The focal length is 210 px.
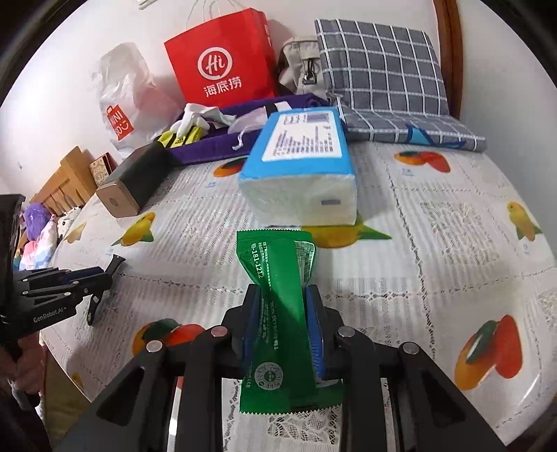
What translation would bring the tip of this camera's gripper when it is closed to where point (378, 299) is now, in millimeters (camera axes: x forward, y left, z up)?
(3, -65, -7)

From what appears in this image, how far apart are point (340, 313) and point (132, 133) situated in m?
0.599

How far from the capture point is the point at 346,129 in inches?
10.23

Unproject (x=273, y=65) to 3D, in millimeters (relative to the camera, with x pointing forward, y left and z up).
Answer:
(387, 23, 403)

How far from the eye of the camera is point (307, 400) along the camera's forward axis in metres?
0.083

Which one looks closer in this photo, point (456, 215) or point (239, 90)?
point (456, 215)

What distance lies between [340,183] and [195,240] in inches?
5.80

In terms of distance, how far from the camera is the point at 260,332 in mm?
105

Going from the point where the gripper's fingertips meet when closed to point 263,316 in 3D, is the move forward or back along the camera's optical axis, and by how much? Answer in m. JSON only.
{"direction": "back", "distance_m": 0.018}

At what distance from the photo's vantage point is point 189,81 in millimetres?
384

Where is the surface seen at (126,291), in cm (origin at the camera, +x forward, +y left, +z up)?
(17.6, 16.5, -5.8)

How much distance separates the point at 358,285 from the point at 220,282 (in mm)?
106

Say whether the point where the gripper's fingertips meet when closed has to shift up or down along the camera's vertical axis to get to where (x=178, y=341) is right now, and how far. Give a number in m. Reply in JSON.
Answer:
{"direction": "down", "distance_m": 0.044}

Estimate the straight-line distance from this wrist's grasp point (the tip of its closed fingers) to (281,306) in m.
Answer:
0.015

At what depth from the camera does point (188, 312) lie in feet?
0.499

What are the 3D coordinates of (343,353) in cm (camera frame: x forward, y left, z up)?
(7.2, -2.3, -4.5)

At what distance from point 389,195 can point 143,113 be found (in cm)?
55.0

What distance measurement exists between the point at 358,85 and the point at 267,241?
36.3cm

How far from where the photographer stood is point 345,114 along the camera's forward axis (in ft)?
0.908

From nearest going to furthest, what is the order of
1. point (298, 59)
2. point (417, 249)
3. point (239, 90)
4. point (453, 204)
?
point (417, 249) → point (453, 204) → point (298, 59) → point (239, 90)

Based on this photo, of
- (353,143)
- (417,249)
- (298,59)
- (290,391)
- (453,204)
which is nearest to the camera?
(290,391)

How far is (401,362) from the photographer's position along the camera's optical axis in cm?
6.2

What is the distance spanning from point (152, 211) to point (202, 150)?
122 millimetres

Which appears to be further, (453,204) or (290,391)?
(453,204)

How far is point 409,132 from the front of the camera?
242 mm

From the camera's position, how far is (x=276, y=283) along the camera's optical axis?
0.122 metres

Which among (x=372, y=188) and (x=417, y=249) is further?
(x=372, y=188)
